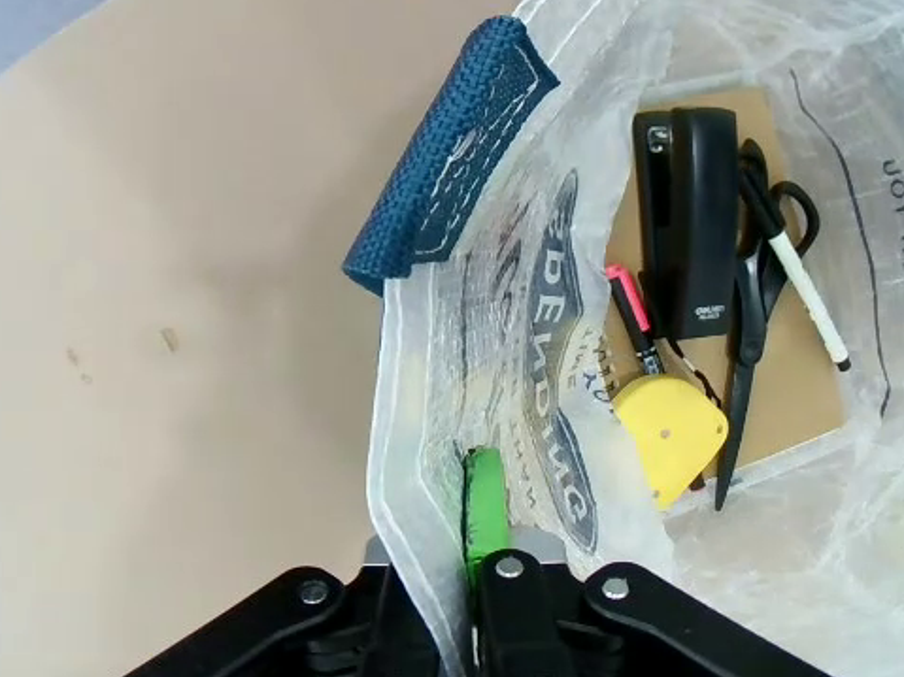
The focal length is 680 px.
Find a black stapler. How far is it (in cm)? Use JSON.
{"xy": [687, 183], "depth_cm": 29.6}
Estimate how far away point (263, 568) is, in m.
0.341
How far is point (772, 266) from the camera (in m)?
0.345
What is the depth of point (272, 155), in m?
0.332
